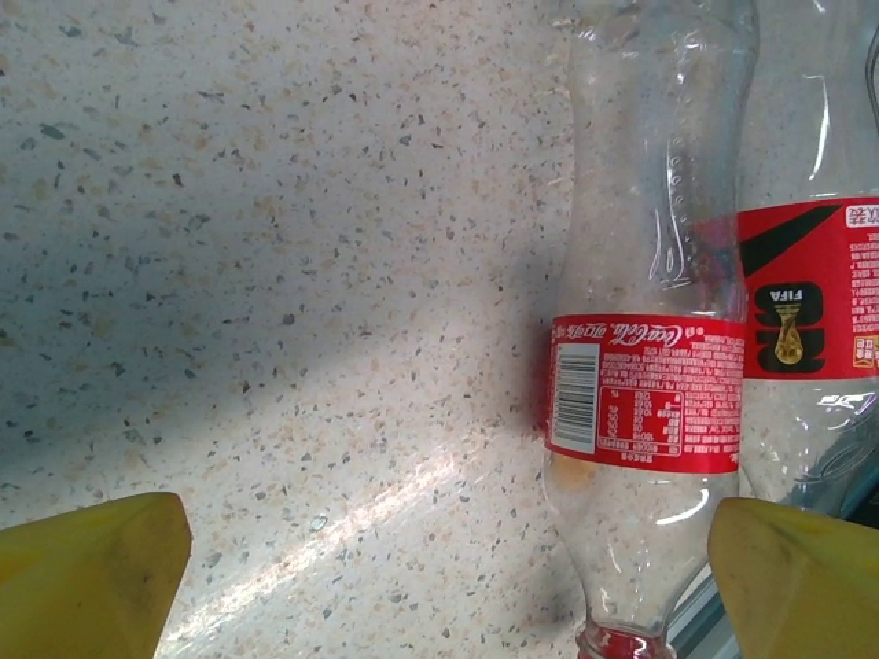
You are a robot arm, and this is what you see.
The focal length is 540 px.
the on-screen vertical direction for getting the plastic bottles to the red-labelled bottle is down
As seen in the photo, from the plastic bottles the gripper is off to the left.
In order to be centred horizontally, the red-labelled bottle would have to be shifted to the left.
